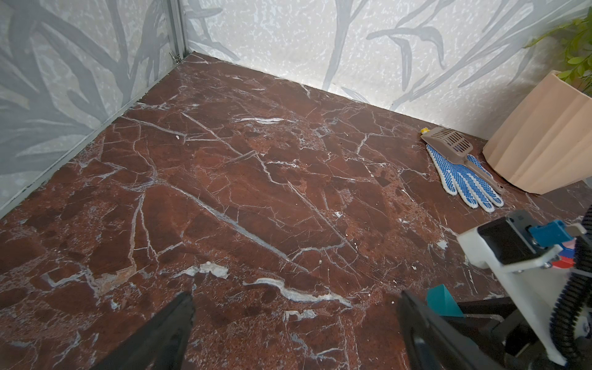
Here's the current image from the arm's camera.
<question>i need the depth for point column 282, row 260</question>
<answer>About 25.6 cm.</answer>
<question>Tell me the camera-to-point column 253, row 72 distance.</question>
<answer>About 52.1 cm.</answer>
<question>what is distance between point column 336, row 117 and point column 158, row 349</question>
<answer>About 48.1 cm.</answer>
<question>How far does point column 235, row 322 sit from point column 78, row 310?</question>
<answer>About 14.0 cm.</answer>
